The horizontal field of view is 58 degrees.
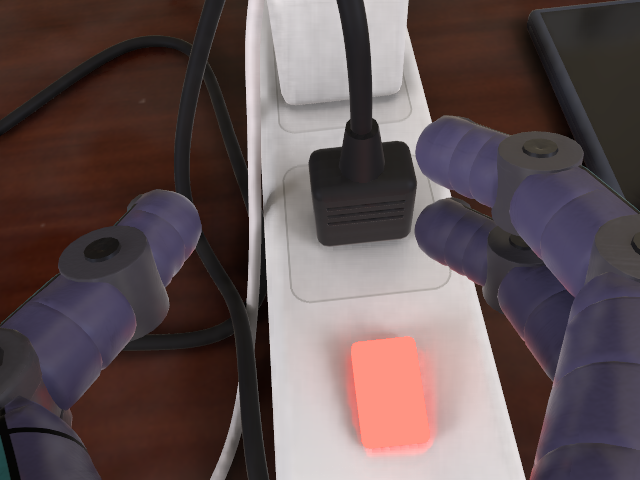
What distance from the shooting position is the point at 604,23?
216 millimetres

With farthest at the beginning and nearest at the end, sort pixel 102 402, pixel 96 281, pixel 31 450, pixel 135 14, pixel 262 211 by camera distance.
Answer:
pixel 135 14 → pixel 262 211 → pixel 102 402 → pixel 96 281 → pixel 31 450

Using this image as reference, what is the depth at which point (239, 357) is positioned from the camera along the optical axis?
14.6 centimetres

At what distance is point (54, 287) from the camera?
0.245 feet

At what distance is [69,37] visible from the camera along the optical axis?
0.24m

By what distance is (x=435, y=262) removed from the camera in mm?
143

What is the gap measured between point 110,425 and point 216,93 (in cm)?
11.9

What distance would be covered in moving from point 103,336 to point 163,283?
1.5 centimetres

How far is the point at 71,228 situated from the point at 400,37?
12.2 centimetres

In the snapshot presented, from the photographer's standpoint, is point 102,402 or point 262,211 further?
point 262,211

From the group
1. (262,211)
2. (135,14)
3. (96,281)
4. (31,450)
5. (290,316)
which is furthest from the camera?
(135,14)

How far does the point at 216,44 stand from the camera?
9.34 inches

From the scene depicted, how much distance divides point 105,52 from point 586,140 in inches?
7.22

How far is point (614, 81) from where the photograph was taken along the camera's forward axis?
20.0cm

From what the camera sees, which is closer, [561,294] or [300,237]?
[561,294]

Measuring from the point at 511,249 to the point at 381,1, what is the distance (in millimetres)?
86

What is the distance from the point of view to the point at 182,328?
0.17 m

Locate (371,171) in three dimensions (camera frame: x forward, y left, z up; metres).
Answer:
(0.126, -0.011, 0.015)

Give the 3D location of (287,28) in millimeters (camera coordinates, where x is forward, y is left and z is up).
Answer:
(148, 8, 54)

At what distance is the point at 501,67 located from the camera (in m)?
0.22

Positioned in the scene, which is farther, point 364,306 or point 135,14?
point 135,14

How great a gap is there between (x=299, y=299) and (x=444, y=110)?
0.348 feet

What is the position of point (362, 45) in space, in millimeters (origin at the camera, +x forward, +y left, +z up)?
(102, -8, 34)
